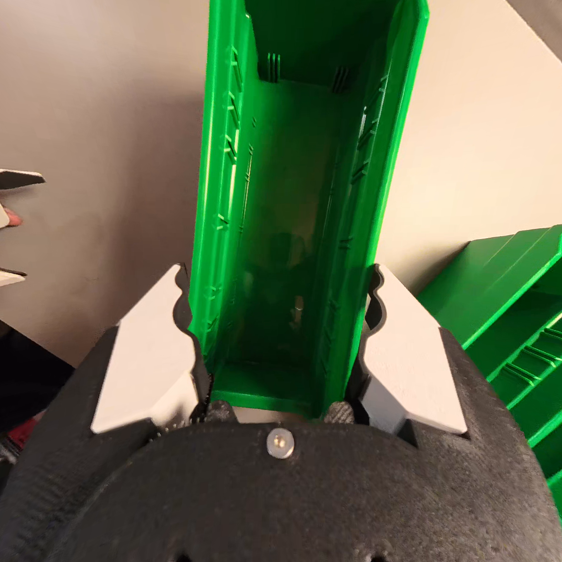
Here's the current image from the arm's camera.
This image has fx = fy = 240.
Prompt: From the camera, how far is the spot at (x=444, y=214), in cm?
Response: 25.4 cm

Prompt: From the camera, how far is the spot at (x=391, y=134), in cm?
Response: 12.4 cm

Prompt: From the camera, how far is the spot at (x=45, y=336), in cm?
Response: 26.2 cm

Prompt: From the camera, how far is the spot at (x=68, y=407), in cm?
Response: 6.0 cm

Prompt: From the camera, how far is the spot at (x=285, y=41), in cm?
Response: 16.4 cm

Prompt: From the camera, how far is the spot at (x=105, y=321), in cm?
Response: 26.2 cm

